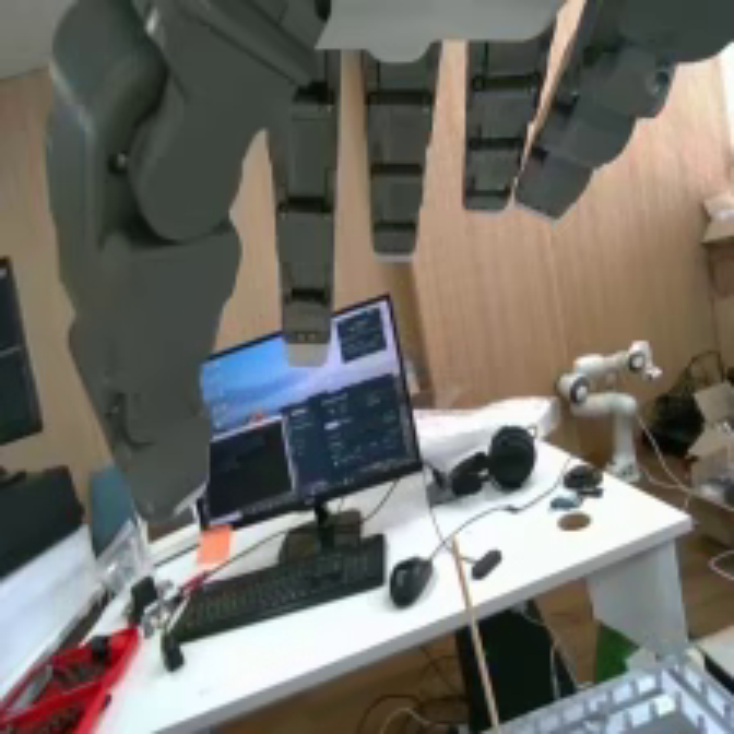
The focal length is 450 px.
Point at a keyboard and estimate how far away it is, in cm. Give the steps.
Position in the image: (335, 575)
Edge pixels: (183, 617), (384, 559)
Size in the image = sqrt((384 - 183)**2 + (617 - 559)**2) = 209 px
Actual size ~ 42.1 cm
Depth = focal length * actual size / size in the image = 450 * 42.1 / 209 = 90.6 cm
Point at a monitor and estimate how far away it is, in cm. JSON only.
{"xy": [286, 437], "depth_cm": 105.8}
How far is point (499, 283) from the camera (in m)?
2.646
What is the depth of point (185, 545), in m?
1.309
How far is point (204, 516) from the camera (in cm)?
106.1
